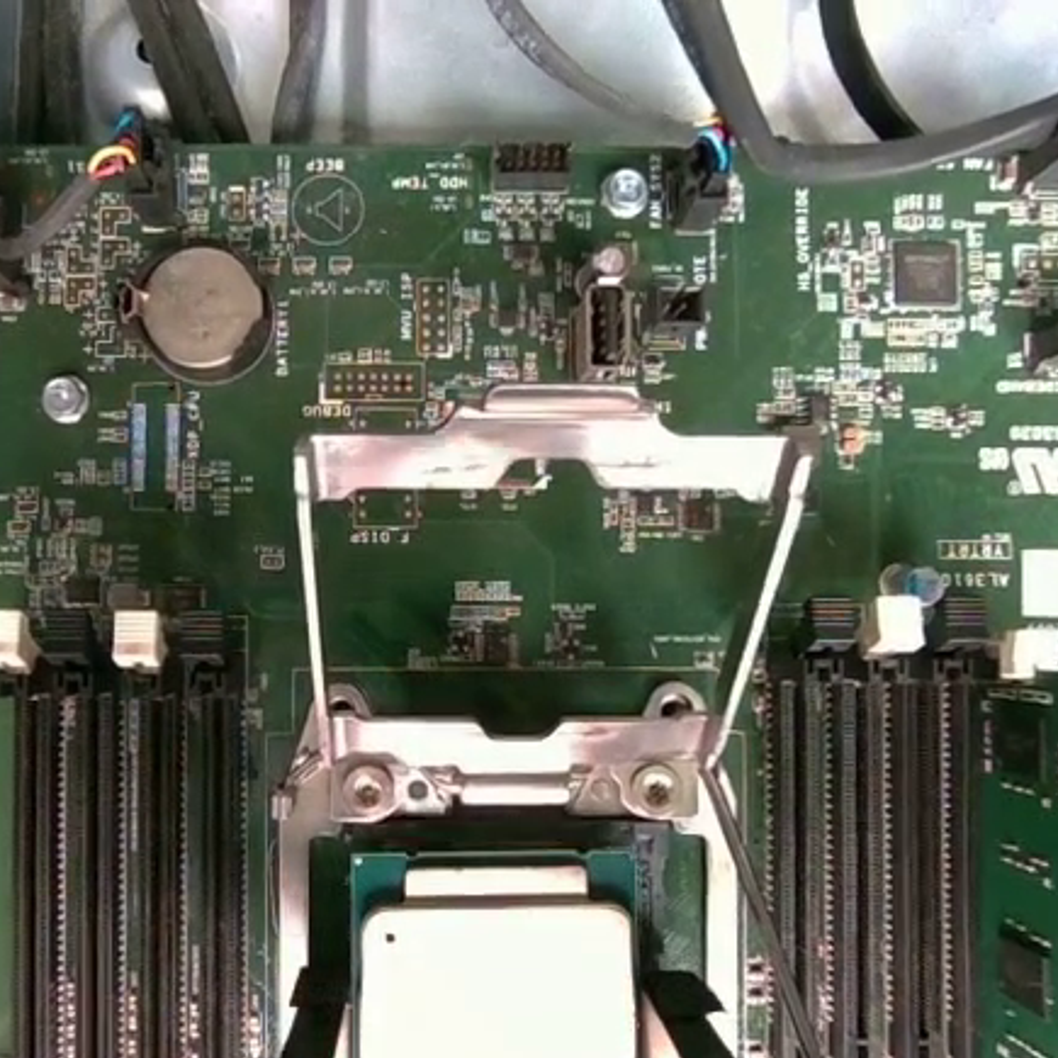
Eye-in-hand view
Which half of the picture would contain the chip at pixel (925, 266), left or right, after a flip that keeps the top and bottom edges where they are?
=> left
Turned upside down by a half turn, would the image show the chip at pixel (925, 266) in its right half?
=> no
